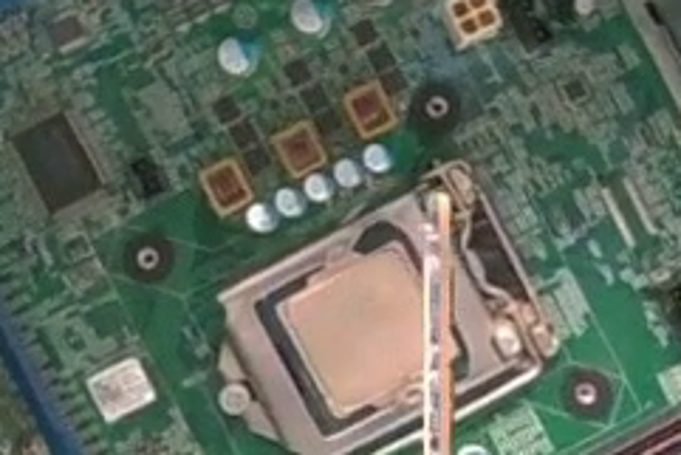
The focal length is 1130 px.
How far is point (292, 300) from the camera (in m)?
0.254
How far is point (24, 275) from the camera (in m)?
0.258
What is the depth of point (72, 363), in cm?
25.8
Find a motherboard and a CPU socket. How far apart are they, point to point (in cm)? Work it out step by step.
Motherboard: pixel (1, 292), depth ≈ 25.7 cm
CPU socket: pixel (323, 326), depth ≈ 25.4 cm
Gap across the image ≈ 7.5 cm
Depth gap = 25.7 - 25.4 = 0.3 cm
Distance = sqrt(gap across the image^2 + depth gap^2) = sqrt(7.5^2 + 0.3^2) = 7.5 cm
